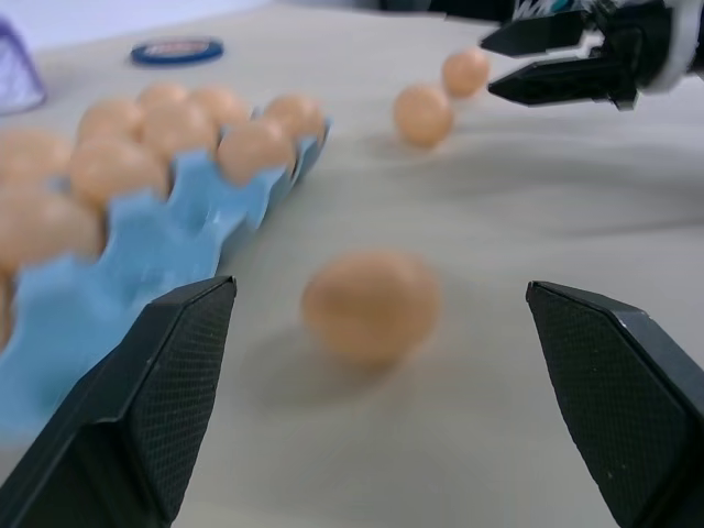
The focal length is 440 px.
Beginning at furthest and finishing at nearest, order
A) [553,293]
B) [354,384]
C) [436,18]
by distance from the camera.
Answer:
[436,18] → [354,384] → [553,293]

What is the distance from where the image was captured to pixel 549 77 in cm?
26.9

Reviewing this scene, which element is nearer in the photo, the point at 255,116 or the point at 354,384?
the point at 354,384

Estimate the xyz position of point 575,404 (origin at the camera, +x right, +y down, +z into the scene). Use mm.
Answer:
(43, 27, 82)

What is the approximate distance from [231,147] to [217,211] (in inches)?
1.90

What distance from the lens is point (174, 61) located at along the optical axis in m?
0.552

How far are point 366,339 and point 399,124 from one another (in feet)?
0.746

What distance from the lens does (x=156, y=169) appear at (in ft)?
0.702

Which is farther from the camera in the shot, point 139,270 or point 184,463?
point 139,270

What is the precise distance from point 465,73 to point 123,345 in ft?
1.351

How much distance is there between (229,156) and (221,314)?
0.166 metres

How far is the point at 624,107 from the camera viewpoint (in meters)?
0.271

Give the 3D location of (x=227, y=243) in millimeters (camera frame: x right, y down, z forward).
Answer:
(-58, -10, 202)

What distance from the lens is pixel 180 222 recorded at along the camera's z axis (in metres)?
0.214

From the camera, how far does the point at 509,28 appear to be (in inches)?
12.91

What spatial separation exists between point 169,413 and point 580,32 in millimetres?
354

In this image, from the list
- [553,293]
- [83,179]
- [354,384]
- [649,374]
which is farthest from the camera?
[83,179]

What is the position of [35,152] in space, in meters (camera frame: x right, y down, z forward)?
(-0.149, -0.054, 0.202)

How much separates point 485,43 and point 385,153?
129mm

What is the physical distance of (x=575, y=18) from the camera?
297 mm

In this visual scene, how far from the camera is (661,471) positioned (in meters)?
0.061

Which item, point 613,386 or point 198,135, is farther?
point 198,135

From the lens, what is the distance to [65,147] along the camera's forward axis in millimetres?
215
